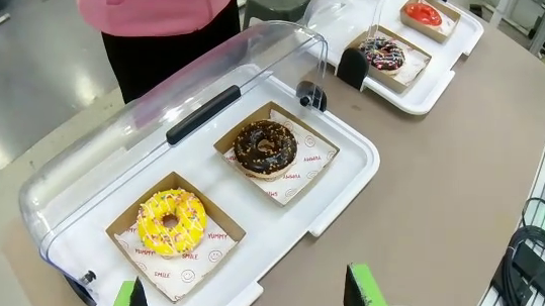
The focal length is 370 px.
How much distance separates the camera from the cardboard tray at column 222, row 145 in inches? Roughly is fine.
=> Approximately 22 inches
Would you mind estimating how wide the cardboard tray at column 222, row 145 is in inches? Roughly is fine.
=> Approximately 6 inches
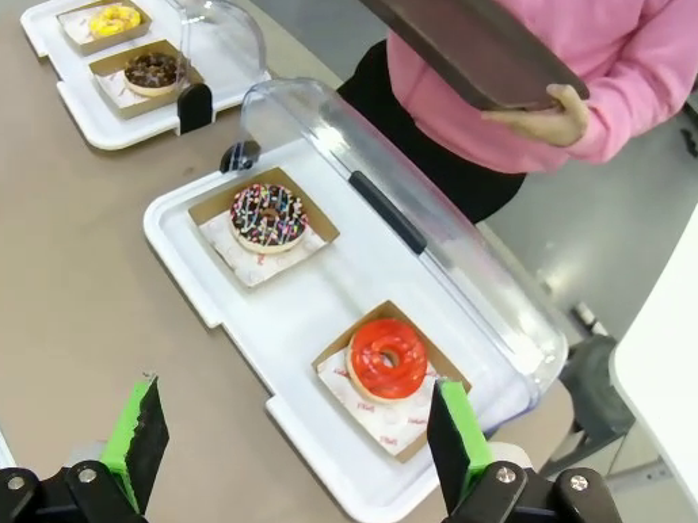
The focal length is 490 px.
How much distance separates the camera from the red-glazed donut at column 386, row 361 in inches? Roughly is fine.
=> Approximately 21 inches
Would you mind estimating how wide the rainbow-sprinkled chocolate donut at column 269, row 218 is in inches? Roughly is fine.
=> Approximately 4 inches
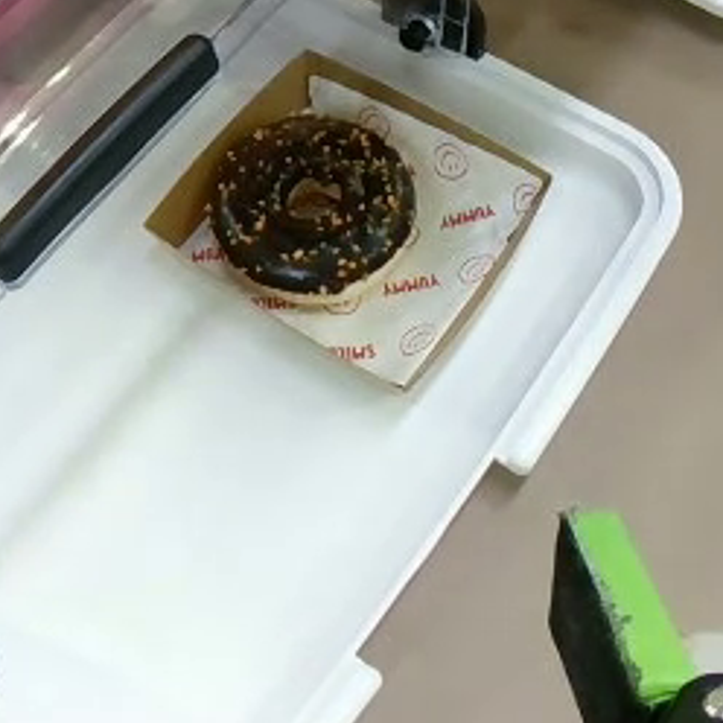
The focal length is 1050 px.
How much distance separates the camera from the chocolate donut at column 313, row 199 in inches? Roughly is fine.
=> Approximately 19 inches
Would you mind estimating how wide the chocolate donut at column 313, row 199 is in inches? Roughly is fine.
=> Approximately 4 inches
